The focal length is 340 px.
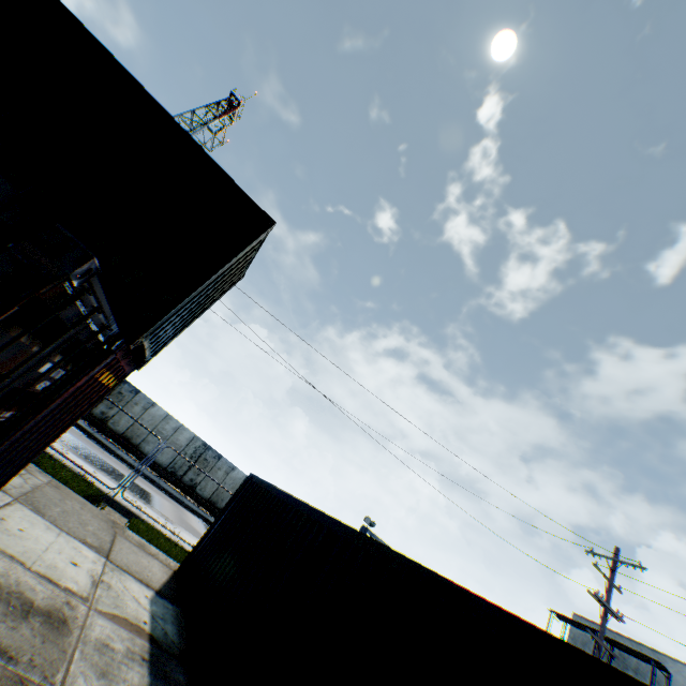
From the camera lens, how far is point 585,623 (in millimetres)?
25906

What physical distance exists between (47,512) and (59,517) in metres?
0.28

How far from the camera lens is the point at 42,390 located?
11.7ft

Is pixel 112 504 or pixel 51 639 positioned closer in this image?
pixel 51 639

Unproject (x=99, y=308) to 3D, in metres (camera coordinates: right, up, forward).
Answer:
(-2.12, 0.30, 2.99)

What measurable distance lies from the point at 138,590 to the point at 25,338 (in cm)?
671

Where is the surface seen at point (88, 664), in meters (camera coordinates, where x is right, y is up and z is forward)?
(-3.07, -3.87, 4.14)

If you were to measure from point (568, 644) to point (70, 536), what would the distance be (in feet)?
27.3

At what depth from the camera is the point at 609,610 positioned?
14.6m

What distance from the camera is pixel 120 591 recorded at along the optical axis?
6199 mm

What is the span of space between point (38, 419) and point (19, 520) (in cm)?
360

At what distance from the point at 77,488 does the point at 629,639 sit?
34722 mm

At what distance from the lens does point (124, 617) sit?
18.2ft

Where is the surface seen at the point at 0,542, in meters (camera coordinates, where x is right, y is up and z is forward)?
(-5.02, -2.93, 5.03)

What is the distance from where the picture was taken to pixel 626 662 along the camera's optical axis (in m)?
23.0

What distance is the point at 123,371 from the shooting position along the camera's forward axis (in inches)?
236

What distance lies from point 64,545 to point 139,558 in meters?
2.38

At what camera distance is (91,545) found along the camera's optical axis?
704 centimetres

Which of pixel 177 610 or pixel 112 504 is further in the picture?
pixel 112 504

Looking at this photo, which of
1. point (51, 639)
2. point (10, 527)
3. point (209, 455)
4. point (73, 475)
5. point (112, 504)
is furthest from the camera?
point (209, 455)

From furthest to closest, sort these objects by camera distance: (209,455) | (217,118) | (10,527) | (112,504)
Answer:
(217,118) > (209,455) > (112,504) > (10,527)

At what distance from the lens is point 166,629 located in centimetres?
612

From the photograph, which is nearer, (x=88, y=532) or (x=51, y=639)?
(x=51, y=639)
